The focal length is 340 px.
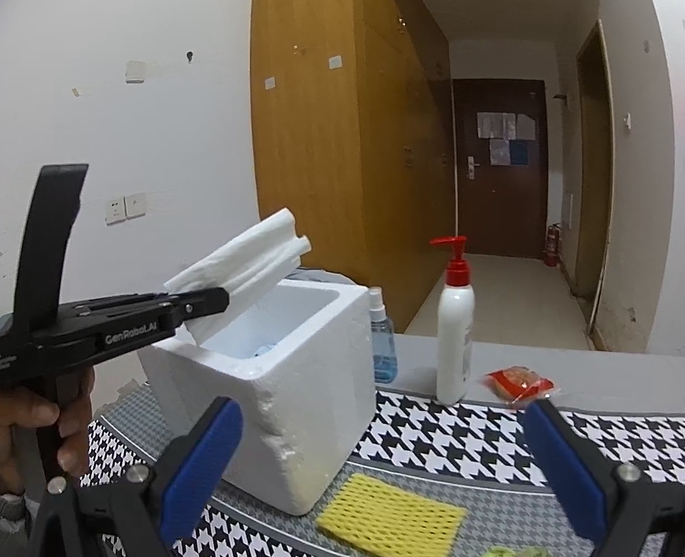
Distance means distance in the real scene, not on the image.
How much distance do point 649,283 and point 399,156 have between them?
143.5 centimetres

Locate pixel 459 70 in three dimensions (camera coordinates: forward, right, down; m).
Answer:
(3.125, 1.226, -2.376)

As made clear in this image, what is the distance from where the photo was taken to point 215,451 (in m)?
0.087

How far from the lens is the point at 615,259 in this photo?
1.422m

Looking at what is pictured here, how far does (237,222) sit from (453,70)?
122.99 inches

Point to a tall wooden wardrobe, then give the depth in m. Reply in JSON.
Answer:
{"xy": [325, 147], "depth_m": 1.432}

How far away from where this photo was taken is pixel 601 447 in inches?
9.81

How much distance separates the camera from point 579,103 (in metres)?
1.949

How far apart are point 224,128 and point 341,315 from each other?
1455 mm

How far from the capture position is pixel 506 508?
222mm

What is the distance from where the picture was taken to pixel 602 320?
61.24 inches

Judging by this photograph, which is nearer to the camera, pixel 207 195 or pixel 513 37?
pixel 207 195

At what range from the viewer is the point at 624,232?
1.265 metres

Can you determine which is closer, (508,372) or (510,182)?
(508,372)

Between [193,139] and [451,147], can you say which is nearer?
[193,139]

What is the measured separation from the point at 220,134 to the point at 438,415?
4.879 feet

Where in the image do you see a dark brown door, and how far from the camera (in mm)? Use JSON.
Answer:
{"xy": [498, 169], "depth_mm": 3308}

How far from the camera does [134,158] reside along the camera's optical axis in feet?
3.392

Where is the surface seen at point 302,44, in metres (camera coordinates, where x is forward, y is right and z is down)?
(1.310, -0.218, -1.096)
